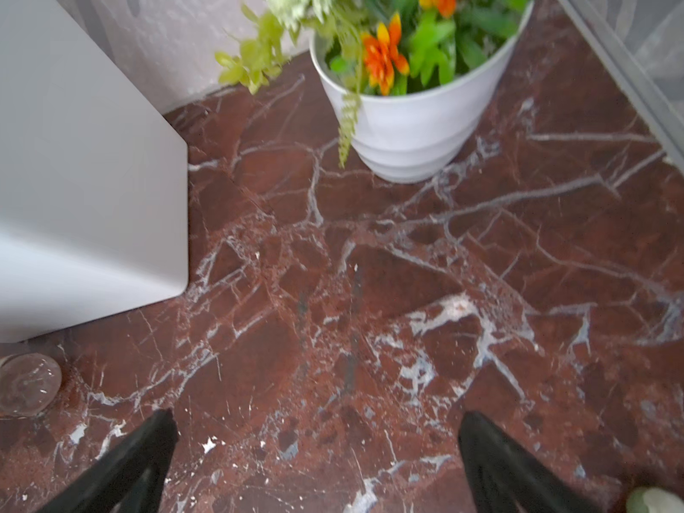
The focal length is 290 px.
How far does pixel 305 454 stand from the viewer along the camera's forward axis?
0.226 meters

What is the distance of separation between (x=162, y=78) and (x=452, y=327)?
458 mm

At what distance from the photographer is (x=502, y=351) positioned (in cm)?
22.4

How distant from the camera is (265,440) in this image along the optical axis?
0.234 meters

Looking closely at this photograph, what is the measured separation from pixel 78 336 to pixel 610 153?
54.1 centimetres

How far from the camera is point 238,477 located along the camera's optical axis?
230mm

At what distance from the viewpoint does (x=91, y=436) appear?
0.264 meters

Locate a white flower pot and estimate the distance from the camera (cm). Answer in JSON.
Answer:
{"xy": [406, 124], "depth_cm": 18.3}

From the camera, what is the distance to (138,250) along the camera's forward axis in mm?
237

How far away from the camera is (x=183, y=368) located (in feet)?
0.877

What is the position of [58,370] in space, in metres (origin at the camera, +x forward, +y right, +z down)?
(0.279, -0.304, 0.115)

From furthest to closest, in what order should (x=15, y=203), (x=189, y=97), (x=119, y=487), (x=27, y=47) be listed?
(x=189, y=97) > (x=27, y=47) > (x=15, y=203) > (x=119, y=487)

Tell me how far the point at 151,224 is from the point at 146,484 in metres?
0.244

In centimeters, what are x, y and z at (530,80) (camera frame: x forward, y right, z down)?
(28.5, 17.0, -15.1)

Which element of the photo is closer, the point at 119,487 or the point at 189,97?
the point at 119,487

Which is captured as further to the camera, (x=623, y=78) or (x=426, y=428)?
(x=623, y=78)

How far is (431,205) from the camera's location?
0.268 metres

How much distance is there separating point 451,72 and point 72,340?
1.432ft
